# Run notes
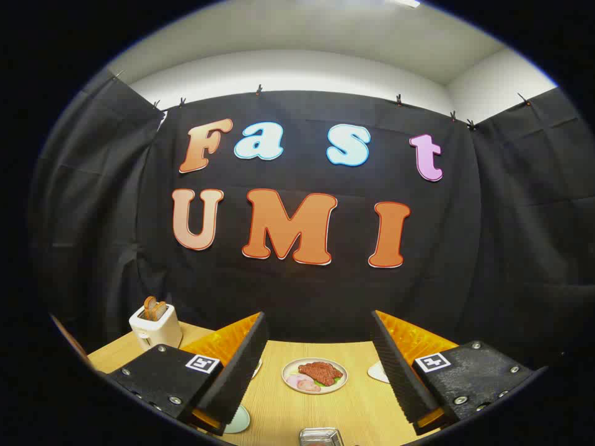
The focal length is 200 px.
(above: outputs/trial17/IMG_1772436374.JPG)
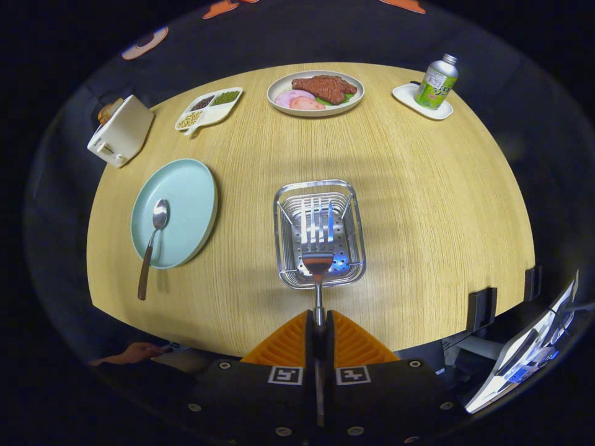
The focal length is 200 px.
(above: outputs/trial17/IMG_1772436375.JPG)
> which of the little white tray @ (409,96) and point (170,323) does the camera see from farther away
The more distant is the little white tray @ (409,96).
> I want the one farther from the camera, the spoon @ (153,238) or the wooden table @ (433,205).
The spoon lies farther out.
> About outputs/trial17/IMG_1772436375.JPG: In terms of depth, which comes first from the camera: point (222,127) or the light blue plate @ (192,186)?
Looks like the light blue plate @ (192,186).
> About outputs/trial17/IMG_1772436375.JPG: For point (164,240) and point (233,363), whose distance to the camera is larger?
point (164,240)
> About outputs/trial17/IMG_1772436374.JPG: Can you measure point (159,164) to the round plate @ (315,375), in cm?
I get 129.4 centimetres.
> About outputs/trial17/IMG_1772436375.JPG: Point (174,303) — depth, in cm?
28.8 centimetres.
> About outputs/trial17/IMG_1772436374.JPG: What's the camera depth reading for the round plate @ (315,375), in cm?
It's roughly 44.5 centimetres from the lens.
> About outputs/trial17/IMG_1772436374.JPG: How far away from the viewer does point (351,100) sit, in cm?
Approximately 85.0 centimetres.
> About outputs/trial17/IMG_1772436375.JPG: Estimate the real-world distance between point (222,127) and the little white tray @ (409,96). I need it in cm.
Straight line: 43.2 centimetres.
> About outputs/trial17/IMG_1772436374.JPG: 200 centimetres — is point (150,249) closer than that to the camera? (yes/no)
Yes
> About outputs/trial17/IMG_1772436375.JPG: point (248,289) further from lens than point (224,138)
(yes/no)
No
